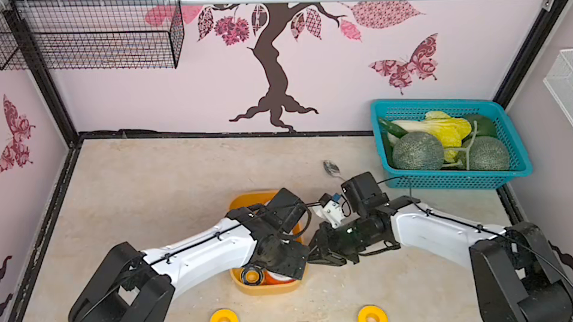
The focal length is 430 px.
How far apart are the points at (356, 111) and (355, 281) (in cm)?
50.4
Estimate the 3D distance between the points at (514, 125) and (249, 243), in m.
0.868
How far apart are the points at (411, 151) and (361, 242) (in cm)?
33.1
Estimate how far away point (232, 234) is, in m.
0.619
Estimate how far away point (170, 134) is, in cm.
126.8
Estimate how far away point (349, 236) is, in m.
0.817
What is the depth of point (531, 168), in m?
1.023
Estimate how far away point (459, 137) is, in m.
1.099
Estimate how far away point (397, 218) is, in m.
0.684
